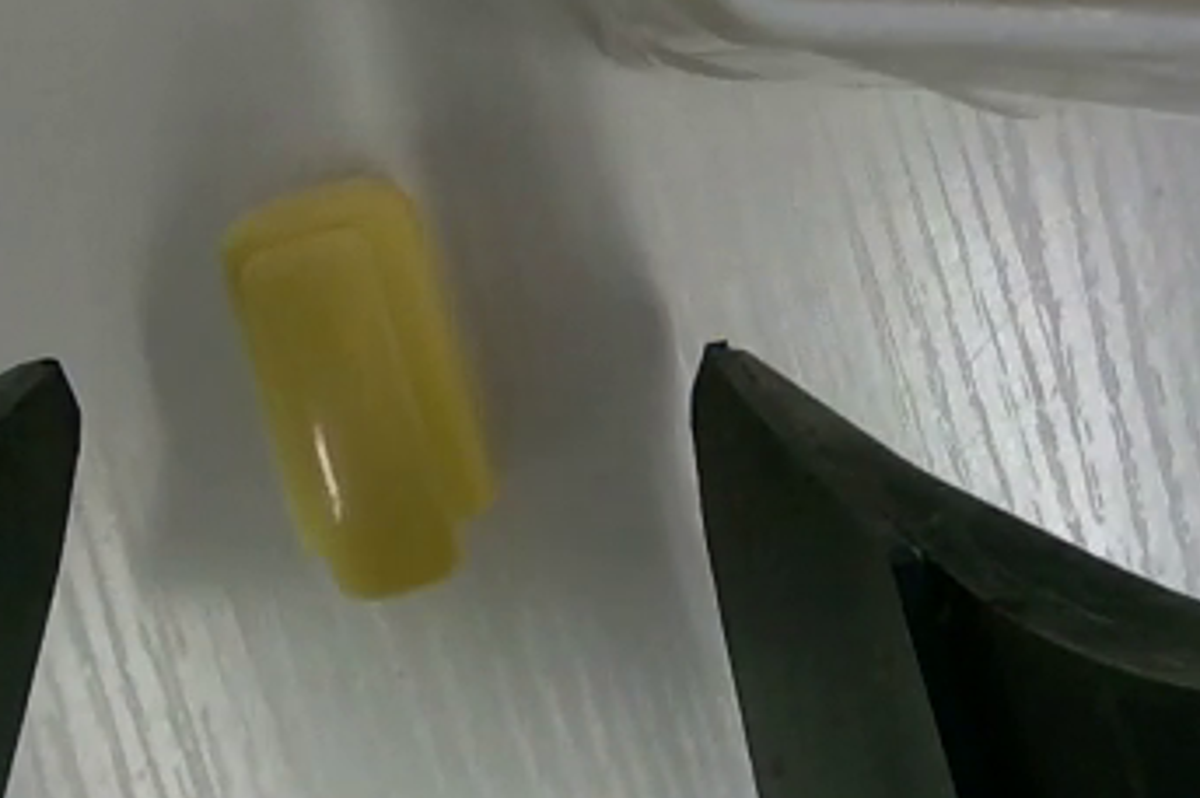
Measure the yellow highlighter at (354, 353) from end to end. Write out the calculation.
Actual span ≈ 4.7 cm
Edges: (309, 190), (421, 587)
Span in the image = √((421 − 309)² + (587 − 190)²) = 412 px
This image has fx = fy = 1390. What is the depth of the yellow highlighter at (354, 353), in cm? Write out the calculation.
Distance from the camera = focal length × actual span ÷ span in the image = 1390 × 4.7 ÷ 412 = 15.9 cm
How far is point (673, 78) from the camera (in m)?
0.166
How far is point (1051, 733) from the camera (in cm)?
6.3
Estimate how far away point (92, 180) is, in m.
0.172
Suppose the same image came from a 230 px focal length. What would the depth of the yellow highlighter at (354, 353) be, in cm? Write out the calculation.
Distance from the camera = focal length × actual span ÷ span in the image = 230 × 4.7 ÷ 412 = 2.6 cm
